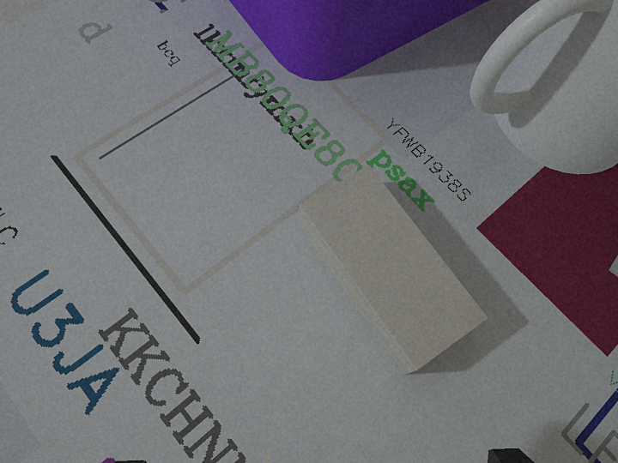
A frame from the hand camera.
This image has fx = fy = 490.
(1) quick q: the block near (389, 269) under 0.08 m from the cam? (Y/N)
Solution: N
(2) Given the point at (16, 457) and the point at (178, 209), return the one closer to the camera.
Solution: the point at (16, 457)
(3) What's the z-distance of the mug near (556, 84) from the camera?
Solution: approximately 0.207 m
